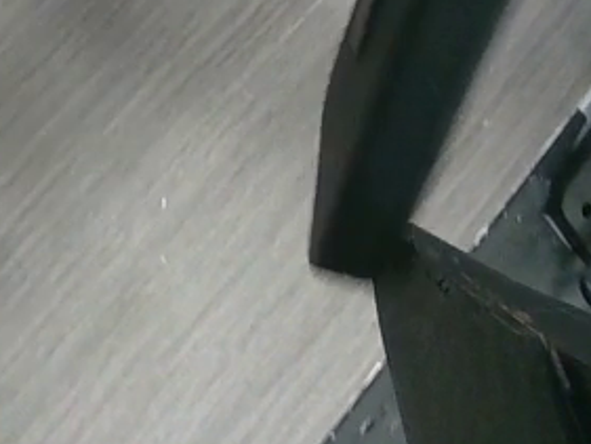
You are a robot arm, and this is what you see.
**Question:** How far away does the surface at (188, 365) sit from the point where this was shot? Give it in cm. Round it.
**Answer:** 28 cm

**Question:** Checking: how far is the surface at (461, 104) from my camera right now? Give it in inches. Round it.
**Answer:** 4 in

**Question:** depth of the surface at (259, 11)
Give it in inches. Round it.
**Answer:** 11 in

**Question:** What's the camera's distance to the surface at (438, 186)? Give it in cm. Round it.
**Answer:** 32 cm

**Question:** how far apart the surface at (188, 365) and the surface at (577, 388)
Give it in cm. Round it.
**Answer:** 20 cm

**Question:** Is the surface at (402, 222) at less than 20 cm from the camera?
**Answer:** yes

